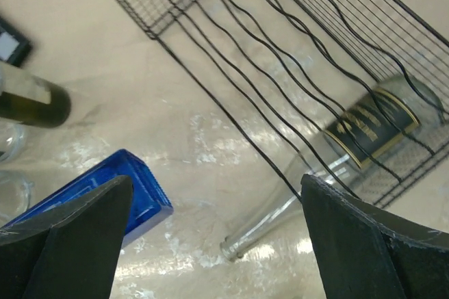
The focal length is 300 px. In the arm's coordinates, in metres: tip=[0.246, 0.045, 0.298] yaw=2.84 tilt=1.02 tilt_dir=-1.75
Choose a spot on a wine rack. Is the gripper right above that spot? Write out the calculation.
Wine rack: at (334, 39)
Spot straight below the gripper: (254, 201)
Error right in the picture ≈ 0.120 m
Error up in the picture ≈ 0.227 m
Picture right, in the arm's axes = (cos(yaw), sin(yaw)) = (cos(2.84), sin(2.84)) = (-0.955, 0.297)
Picture up, in the arm's axes = (-sin(yaw), cos(yaw)) = (-0.297, -0.955)
Move = error right * picture right + error up * picture up = 0.120 * (-0.955, 0.297) + 0.227 * (-0.297, -0.955) = (-0.182, -0.181) m
Target = tip + move = (0.246, 0.045) + (-0.182, -0.181) = (0.064, -0.136) m
Length of the move = sqrt((-0.182)^2 + (-0.181)^2) = 0.257 m
Lined up (within 0.02 m)? 0.257 >= 0.02, so no
